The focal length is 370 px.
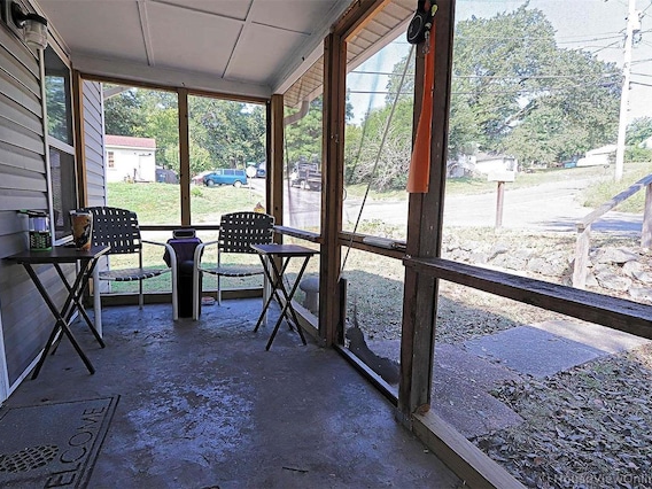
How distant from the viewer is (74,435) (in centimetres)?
161

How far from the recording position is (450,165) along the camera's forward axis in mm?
1653

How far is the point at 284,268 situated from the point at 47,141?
195 cm

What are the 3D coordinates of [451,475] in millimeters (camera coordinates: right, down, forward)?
(499, 924, 1484)

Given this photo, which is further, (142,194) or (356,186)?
(142,194)

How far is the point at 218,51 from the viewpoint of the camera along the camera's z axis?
3.07 m

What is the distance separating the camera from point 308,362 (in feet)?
8.22

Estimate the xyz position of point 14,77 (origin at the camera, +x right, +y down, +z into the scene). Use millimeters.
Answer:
(-1856, -994, 2094)

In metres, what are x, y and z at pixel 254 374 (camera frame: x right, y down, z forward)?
(-0.46, 0.82, 2.29)

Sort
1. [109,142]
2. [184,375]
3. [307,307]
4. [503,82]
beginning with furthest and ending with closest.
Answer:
[109,142] > [307,307] > [184,375] > [503,82]

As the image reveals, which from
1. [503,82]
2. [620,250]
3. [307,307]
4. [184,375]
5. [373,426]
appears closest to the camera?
[620,250]

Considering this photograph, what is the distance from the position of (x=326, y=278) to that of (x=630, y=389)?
1830 mm

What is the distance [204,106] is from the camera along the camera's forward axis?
3894 mm

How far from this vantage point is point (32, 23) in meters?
2.08

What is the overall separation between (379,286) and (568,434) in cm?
117

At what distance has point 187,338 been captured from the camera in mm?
2838

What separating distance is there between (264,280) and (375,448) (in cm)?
204

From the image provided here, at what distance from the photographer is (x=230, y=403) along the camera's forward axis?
6.38 ft

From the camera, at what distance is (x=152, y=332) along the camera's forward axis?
9.66 feet

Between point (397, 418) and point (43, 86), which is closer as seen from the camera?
point (397, 418)

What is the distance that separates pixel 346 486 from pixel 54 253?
2049 mm

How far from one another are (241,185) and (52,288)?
6.89 ft

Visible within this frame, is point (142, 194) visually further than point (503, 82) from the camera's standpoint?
Yes
